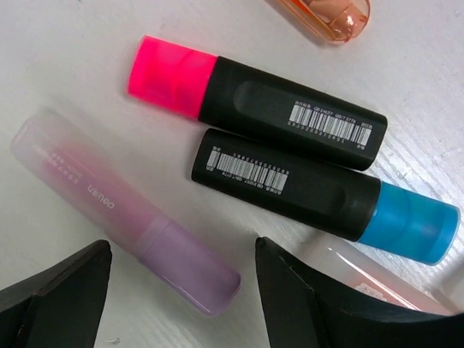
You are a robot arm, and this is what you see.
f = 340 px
If a crop mistakenly cut the blue-capped black highlighter @ (321, 196) out of the photo, which half was kept, right or left?
(A) right
(B) left
(B)
Were the blue-capped black highlighter @ (321, 196) moved across to the gripper's other side, would it appear left of the gripper in the image?
(A) yes
(B) no
(A)
